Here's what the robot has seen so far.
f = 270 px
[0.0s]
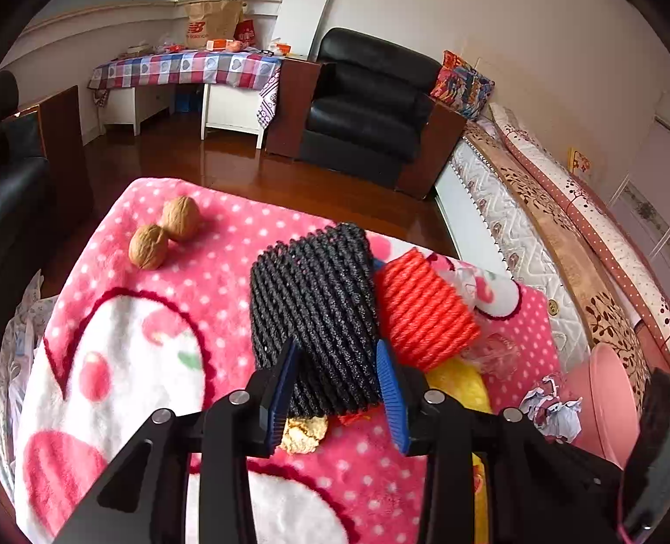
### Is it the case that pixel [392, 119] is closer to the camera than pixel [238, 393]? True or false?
False

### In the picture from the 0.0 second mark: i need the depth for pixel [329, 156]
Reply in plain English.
126.9 cm from the camera.

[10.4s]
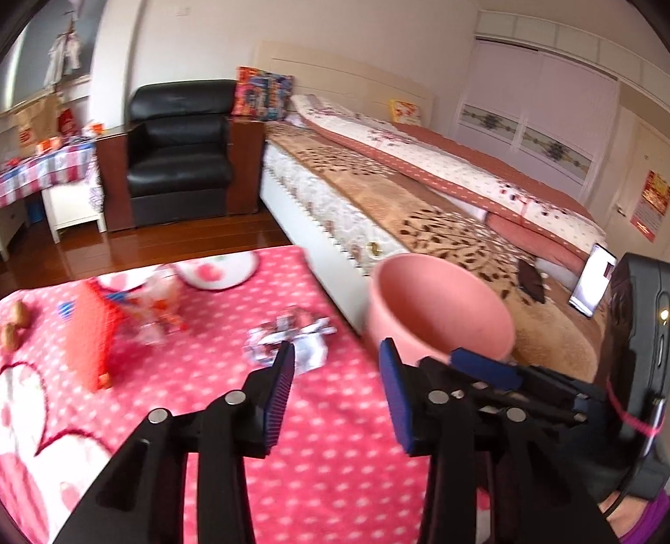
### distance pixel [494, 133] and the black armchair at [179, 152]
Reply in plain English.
About 290.7 cm.

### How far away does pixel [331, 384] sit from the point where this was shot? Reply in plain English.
Somewhere near 24.8 cm.

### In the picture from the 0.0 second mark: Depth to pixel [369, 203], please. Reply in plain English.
It's 126.1 cm away.

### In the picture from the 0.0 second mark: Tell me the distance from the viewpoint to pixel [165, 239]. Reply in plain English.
Looks like 17.8 cm.

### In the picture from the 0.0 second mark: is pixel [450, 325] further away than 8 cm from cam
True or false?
True

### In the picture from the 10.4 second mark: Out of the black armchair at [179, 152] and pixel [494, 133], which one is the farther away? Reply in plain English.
Pixel [494, 133].

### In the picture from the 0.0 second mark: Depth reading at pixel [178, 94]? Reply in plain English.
It's about 138.9 cm away.

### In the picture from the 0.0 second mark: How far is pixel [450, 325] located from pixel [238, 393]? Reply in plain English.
They're about 10.4 cm apart.

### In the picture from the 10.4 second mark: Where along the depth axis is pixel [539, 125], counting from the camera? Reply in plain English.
The depth is 175.9 cm.

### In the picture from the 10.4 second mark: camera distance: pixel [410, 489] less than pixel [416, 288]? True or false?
True

